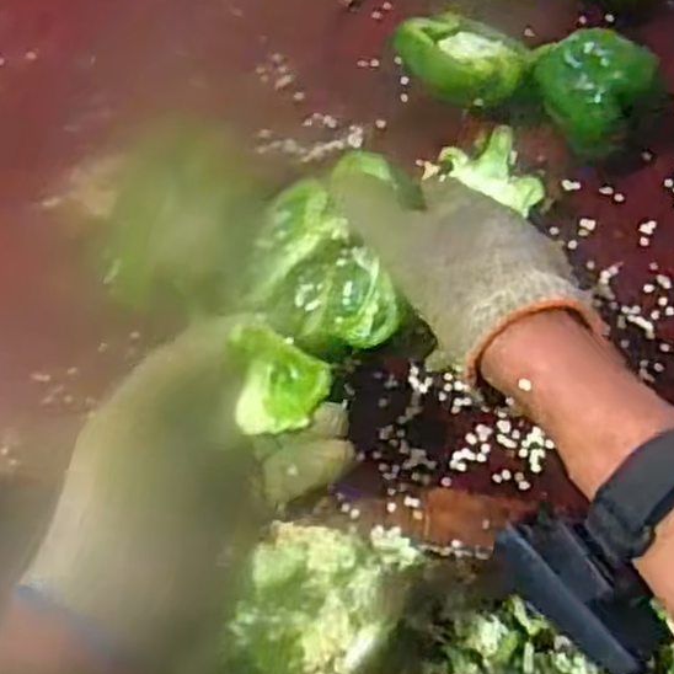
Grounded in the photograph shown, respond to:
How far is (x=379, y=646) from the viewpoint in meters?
0.565

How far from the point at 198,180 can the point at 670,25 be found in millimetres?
301

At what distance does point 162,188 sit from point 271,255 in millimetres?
81

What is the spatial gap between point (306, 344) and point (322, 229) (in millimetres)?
59

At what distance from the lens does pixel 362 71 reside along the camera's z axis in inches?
20.92

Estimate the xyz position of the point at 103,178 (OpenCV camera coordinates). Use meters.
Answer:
(-0.129, -0.088, 0.505)

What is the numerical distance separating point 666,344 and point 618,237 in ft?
0.212

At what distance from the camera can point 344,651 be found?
1.861 ft

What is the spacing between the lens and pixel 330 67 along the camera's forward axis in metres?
0.533

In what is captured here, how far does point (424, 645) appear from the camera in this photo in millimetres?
567

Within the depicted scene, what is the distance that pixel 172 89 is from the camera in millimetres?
528

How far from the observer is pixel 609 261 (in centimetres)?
49.7

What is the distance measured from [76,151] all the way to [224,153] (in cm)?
8.3

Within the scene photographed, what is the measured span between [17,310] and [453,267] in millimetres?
229

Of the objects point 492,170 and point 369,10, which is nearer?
point 492,170

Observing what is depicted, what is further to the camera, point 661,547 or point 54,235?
point 54,235

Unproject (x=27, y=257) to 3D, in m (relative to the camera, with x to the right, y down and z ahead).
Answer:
(-0.163, -0.042, 0.481)

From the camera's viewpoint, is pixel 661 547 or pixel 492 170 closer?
pixel 661 547

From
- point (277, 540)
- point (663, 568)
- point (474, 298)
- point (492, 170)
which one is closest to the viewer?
point (663, 568)

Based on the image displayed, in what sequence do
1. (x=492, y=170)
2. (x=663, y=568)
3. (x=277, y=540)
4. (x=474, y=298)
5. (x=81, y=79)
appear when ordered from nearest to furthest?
(x=663, y=568) < (x=474, y=298) < (x=492, y=170) < (x=81, y=79) < (x=277, y=540)

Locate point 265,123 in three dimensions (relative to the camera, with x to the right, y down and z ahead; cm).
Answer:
(-4.1, -12.2, 51.9)

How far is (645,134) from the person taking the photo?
51.3 cm

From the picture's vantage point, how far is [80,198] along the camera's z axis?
498 mm
